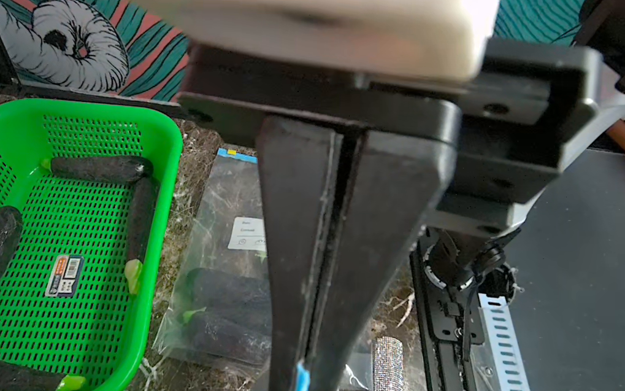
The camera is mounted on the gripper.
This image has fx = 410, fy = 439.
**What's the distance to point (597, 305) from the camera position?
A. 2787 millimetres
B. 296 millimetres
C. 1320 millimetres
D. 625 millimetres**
D

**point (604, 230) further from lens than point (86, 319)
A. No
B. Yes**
B

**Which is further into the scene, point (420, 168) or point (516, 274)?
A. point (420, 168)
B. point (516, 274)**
B

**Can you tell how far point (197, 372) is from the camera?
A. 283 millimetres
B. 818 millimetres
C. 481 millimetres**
C

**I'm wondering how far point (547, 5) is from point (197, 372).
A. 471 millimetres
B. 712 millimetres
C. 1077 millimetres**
B

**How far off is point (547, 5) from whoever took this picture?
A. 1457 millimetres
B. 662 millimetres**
B

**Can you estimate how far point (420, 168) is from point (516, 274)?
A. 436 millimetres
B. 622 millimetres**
B

